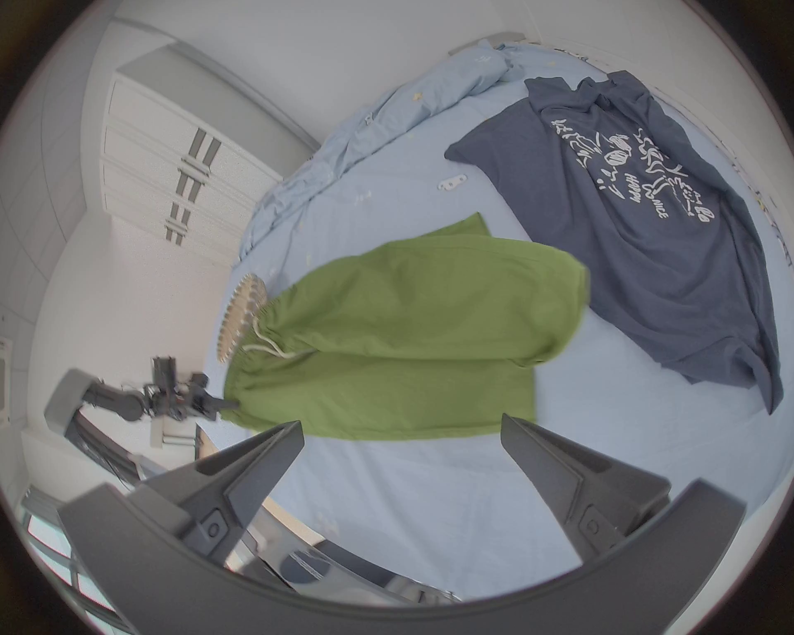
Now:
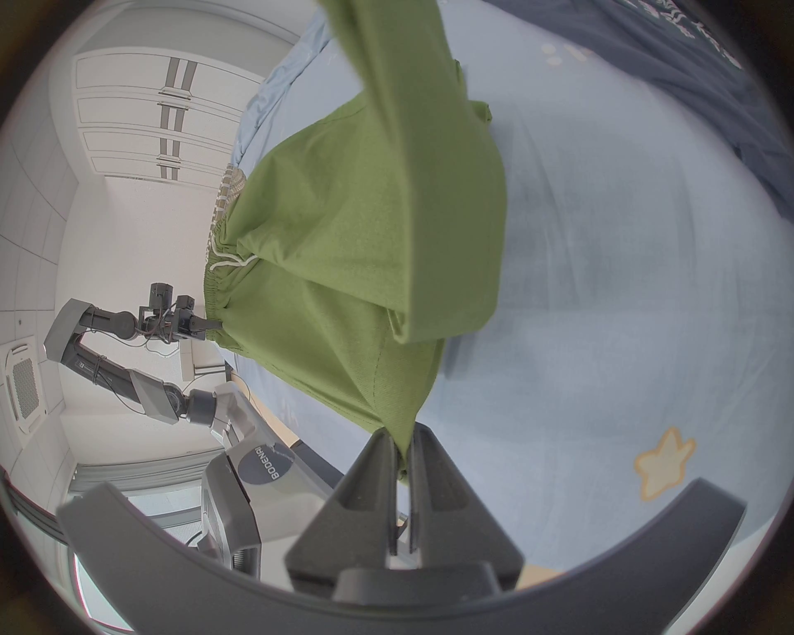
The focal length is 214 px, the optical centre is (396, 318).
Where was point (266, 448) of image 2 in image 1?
[301, 554]
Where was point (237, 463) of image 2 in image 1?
[277, 567]
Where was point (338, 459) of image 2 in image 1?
[383, 560]
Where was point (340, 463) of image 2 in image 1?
[384, 563]
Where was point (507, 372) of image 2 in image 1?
[506, 501]
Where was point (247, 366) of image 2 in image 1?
hidden
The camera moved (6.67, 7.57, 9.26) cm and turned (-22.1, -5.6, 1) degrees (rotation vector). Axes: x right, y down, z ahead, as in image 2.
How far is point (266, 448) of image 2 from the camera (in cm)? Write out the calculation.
Match in image 1: (301, 554)
Lens distortion: too large to triangulate
Estimated depth ≈ 24.2 cm
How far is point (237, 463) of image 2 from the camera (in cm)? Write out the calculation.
Match in image 1: (277, 567)
Lens distortion: too large to triangulate
Estimated depth ≈ 20.6 cm
